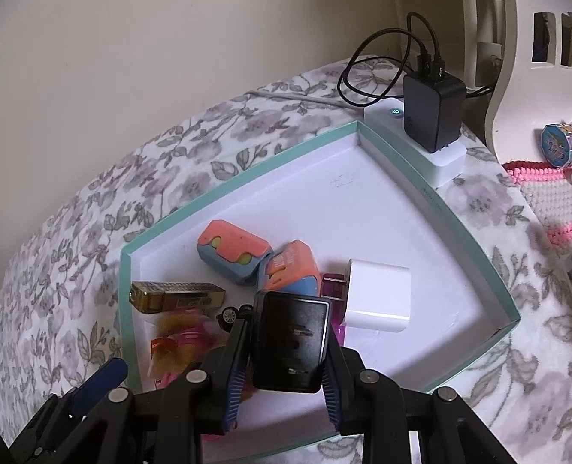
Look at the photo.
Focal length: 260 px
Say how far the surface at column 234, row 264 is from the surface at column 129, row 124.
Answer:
around 16.2 in
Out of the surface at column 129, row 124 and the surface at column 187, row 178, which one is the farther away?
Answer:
the surface at column 129, row 124
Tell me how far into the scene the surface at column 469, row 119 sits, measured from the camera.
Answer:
around 9.9 in
